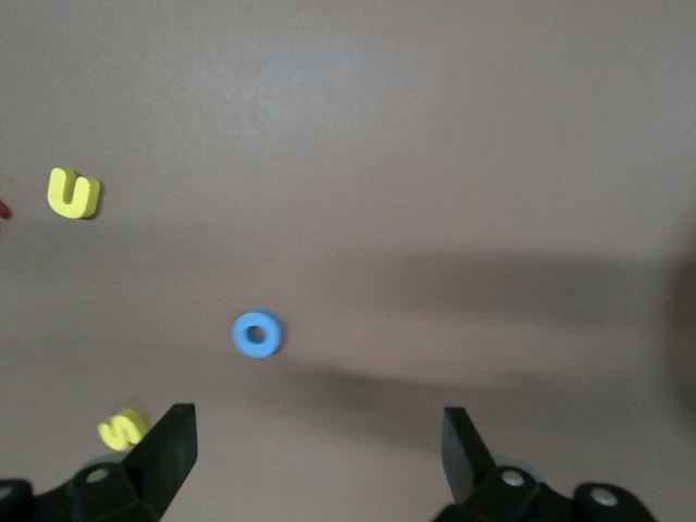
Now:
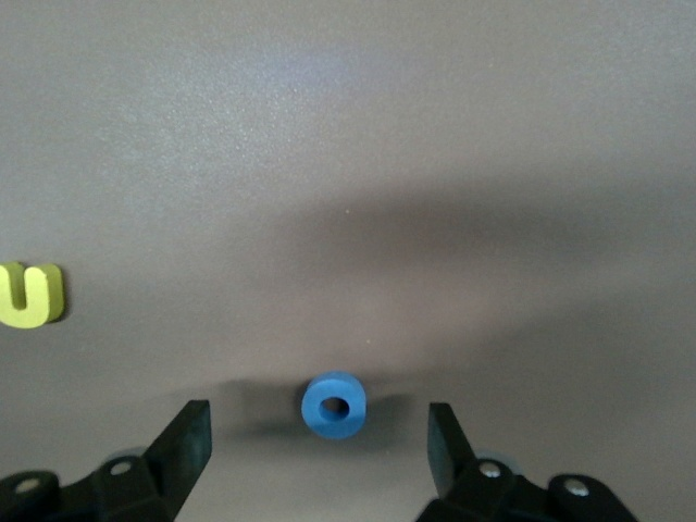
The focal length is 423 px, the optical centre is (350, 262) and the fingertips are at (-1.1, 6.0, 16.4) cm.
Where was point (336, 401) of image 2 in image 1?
[258, 329]
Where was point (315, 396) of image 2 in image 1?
[245, 322]
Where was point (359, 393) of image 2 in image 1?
[277, 329]
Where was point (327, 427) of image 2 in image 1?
[246, 346]
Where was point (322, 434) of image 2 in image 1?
[241, 349]
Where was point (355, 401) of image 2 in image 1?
[272, 334]
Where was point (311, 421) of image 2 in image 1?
[235, 338]
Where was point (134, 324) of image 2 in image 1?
[139, 236]
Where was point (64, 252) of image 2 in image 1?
[106, 173]
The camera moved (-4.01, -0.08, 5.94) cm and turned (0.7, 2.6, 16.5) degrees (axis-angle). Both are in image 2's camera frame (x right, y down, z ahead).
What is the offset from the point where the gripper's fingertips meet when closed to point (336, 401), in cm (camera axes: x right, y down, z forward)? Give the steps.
Match in image 1: (258, 329)
Lens distortion: small
Corrected for the turn = (258, 329) rotated by (-0.7, -2.6, -16.5) degrees = (262, 361)
Parallax in x = 262 - 336 = -74 px
Pixels from centre = 262 - 350 = -88 px
Depth = (focal length * move right - pixels from centre * move ahead) / parallax = (423 * (-4.01) - (-88) * 5.94) / (-74) = (-1696.23 - (-522.72)) / (-74) = -1173.51 / (-74) = 15.9 cm
Right of the camera = (x - centre x) * depth / focal length = (336 - 350) * 15.9 / 423 = -0.5 cm
Down from the camera = (y - centre y) * depth / focal length = (401 - 262) * 15.9 / 423 = 5.2 cm
Offset = (right, down, depth) - fingertips = (-0.5, 5.2, 15.9) - (-1.1, 6.0, 16.4) = (0.6, -0.8, -0.5) cm
Would the fingertips close on that exact spot? yes
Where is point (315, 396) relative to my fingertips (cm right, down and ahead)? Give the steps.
Match in image 1: (245, 322)
Lens distortion: small
Corrected for the turn = (245, 322) rotated by (-0.7, -2.6, -16.5) degrees = (247, 358)
Parallax in x = 247 - 315 = -68 px
Pixels from centre = 247 - 350 = -103 px
Depth = (focal length * move right - pixels from centre * move ahead) / parallax = (423 * (-4.01) - (-103) * 5.94) / (-68) = (-1696.23 - (-611.82)) / (-68) = -1084.41 / (-68) = 15.9 cm
Right of the camera = (x - centre x) * depth / focal length = (315 - 350) * 15.9 / 423 = -1.3 cm
Down from the camera = (y - centre y) * depth / focal length = (396 - 262) * 15.9 / 423 = 5.0 cm
Offset = (right, down, depth) - fingertips = (-1.3, 5.0, 15.9) - (-1.1, 6.0, 16.4) = (-0.2, -1.0, -0.5) cm
Would the fingertips close on that exact spot? yes
